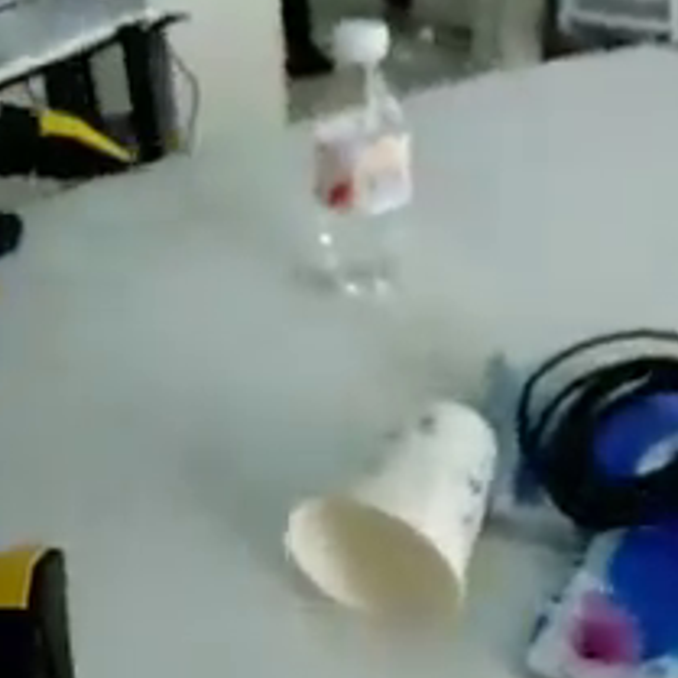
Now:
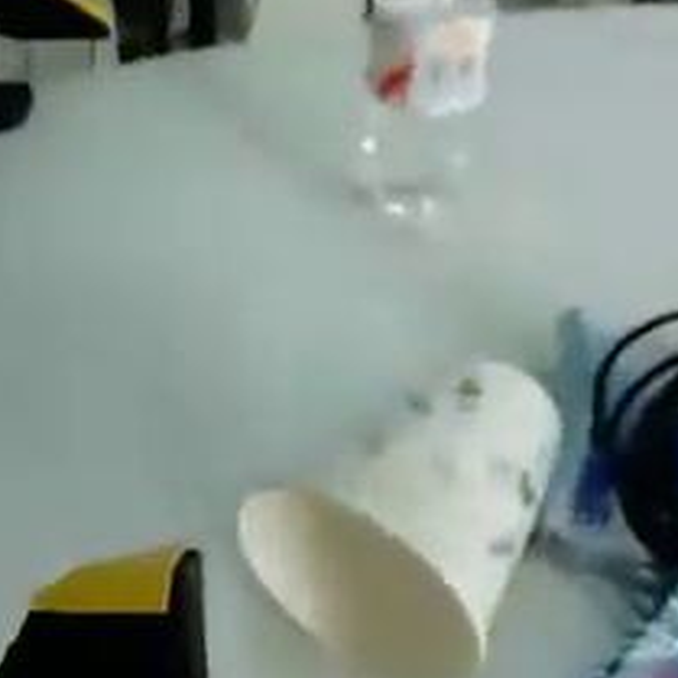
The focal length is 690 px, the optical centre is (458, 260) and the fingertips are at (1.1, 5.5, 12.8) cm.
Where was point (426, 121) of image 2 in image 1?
[369, 218]
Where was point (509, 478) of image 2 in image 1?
[463, 480]
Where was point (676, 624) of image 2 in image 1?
[593, 566]
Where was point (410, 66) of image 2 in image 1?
[350, 181]
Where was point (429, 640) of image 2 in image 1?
[426, 593]
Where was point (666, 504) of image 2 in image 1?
[585, 484]
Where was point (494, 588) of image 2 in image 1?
[465, 556]
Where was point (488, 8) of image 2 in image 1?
[405, 123]
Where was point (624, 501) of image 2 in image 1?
[550, 487]
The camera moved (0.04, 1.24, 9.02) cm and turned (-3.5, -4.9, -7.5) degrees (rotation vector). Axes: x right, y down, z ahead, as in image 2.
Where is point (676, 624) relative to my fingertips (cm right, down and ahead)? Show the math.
Same point in image 1: (593, 566)
Lens distortion: too large to triangulate
Depth by eye ≈ 16.9 cm
Right of the camera ≈ 6.2 cm
Down from the camera ≈ 10.4 cm
From the fingertips = (right, down, depth) − fingertips = (6.2, 10.4, 16.9) − (1.1, 5.5, 12.8) = (5.1, 4.9, 4.1) cm
If I closed now, would that point be between the fingertips? no
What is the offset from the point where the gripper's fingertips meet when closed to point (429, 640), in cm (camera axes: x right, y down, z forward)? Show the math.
Same point in image 1: (426, 593)
Lens distortion: large, but it mostly cancels out here
With the camera's turn undone = (426, 593) rotated by (3.5, 4.9, 7.5) degrees = (446, 539)
Shift in y = 539 − 640 = -101 px
Pixels from centre = 539 − 260 = 279 px
Depth = (focal length × move down − pixels from centre × move ahead) / shift = (690 × 1.24 − 279 × 9.02) / (-101) = (855.6 − 2516.58) / (-101) = -1660.98 / (-101) = 16.4 cm
Right of the camera ≈ -0.8 cm
Down from the camera ≈ 10.2 cm
From the fingertips = (right, down, depth) − fingertips = (-0.8, 10.2, 16.4) − (1.1, 5.5, 12.8) = (-1.9, 4.7, 3.6) cm
If I closed now, would that point be between the fingertips? no
